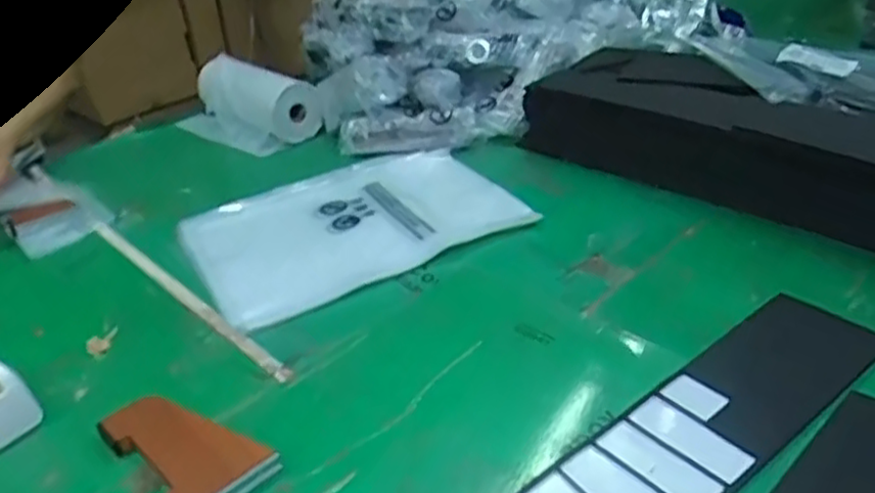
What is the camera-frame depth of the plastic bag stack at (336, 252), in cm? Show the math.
Edge pixels: (209, 293), (499, 185)
Physical span parallel to the image plane ≈ 37.6 cm
Apparent span = √((499 - 209)² + (293 - 185)²) = 309 px
Focal length ≈ 720 px
Depth = focal length · physical span / apparent span = 720 · 37.6 / 309 = 87.6 cm
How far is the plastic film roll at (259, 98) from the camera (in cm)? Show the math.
Edge pixels: (197, 80), (323, 124)
Physical span parallel to the image plane ≈ 21.9 cm
Apparent span = √((323 - 197)² + (124 - 80)²) = 133 px
Depth = focal length · physical span / apparent span = 720 · 21.9 / 133 = 118.6 cm
